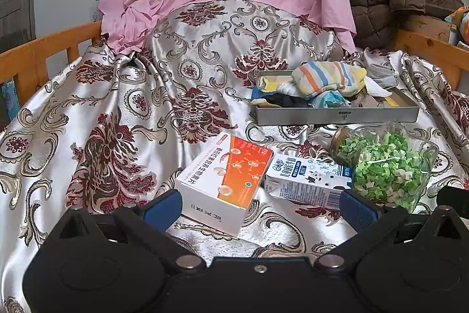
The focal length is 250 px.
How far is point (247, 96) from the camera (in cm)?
57.2
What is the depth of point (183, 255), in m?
0.062
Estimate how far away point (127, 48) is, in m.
0.642
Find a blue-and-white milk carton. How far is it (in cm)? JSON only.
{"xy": [307, 180], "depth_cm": 29.1}
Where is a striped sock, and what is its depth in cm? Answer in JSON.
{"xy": [326, 78], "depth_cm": 46.6}
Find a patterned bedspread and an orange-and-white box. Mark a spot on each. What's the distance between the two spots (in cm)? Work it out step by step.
Patterned bedspread: pixel (105, 136), depth ≈ 24.5 cm
Orange-and-white box: pixel (225, 178), depth ≈ 24.3 cm
Offset across the image ≈ 15.3 cm
Depth offset = 24.5 - 24.3 = 0.2 cm
Straight-line distance = sqrt(offset across the image^2 + depth offset^2) = sqrt(15.3^2 + 0.2^2) = 15.3 cm
